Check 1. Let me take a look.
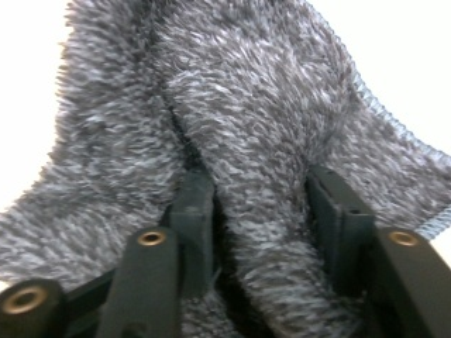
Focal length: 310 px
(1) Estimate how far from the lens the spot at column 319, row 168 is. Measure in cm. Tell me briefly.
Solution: Around 9.5cm.
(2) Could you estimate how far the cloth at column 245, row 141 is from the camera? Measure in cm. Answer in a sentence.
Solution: It's about 8.9cm away.
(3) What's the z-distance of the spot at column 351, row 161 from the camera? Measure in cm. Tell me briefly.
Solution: Around 10.0cm.
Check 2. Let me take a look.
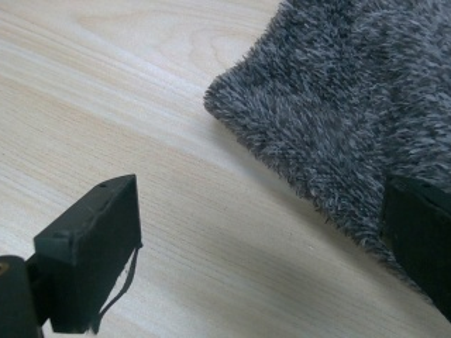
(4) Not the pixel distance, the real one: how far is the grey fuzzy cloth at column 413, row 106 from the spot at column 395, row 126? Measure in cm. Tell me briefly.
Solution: Somewhere around 1.0cm.
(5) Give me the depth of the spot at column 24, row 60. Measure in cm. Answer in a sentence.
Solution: The camera is 18.7cm from the spot at column 24, row 60.
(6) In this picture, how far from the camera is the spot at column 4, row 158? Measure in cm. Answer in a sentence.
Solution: That's 16.7cm.
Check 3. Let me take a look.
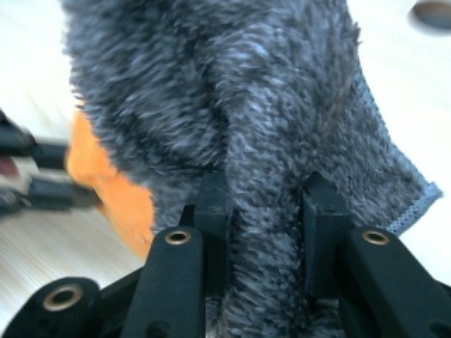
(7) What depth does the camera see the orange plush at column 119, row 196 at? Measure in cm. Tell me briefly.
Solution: 15.9cm.
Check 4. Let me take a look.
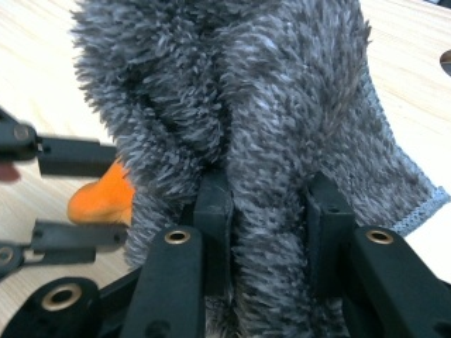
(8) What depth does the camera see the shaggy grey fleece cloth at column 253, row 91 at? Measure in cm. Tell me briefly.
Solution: Roughly 7.8cm.
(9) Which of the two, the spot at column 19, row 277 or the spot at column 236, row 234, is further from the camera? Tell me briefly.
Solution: The spot at column 19, row 277, I'd say.
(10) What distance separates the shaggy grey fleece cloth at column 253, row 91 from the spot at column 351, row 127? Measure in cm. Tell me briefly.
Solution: roughly 4.2cm
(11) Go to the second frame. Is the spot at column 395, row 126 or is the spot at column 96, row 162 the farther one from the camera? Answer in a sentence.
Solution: The spot at column 96, row 162 is further.
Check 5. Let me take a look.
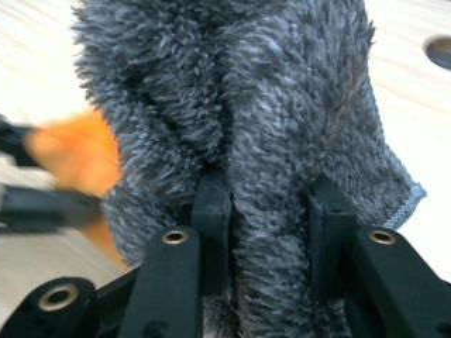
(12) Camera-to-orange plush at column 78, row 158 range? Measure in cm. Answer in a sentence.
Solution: The depth is 11.3cm.
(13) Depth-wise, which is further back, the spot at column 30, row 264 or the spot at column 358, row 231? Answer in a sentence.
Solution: The farther one is the spot at column 30, row 264.
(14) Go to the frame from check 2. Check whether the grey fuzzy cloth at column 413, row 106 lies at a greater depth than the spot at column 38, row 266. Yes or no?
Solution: Yes
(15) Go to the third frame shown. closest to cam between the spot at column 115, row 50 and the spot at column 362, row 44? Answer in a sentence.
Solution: The spot at column 115, row 50 is in front.
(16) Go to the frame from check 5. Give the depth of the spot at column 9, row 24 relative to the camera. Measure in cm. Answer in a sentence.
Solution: The spot at column 9, row 24 sits about 35.2cm away.
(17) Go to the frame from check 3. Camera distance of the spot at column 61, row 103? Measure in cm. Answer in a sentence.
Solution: I'd say 29.1cm.
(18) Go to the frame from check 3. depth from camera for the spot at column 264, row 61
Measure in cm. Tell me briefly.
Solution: 7.5cm from the camera.
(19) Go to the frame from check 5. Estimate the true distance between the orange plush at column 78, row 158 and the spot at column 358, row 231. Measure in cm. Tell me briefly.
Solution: roughly 9.7cm
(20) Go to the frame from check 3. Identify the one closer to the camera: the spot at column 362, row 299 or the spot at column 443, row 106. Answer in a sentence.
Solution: The spot at column 362, row 299 is nearer the lens.
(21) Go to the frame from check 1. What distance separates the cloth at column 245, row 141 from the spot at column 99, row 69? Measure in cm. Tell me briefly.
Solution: Somewhere around 5.1cm.
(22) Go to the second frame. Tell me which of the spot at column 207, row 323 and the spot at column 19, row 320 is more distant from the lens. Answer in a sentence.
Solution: The spot at column 207, row 323 is further.
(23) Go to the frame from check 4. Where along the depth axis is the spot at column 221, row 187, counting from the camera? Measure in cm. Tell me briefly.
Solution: Depth: 8.4cm.
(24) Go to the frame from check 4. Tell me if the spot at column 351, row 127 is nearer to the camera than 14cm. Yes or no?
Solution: Yes
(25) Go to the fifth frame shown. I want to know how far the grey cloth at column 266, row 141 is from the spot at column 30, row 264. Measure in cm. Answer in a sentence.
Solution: That's roughly 20.5cm.
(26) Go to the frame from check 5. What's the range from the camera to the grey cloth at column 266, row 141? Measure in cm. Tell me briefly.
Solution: Maybe 7.7cm.
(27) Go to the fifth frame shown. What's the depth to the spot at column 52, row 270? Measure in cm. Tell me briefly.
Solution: 20.4cm from the camera.
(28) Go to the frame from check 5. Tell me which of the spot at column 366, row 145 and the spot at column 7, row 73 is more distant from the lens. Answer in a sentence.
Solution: The spot at column 7, row 73 is further.
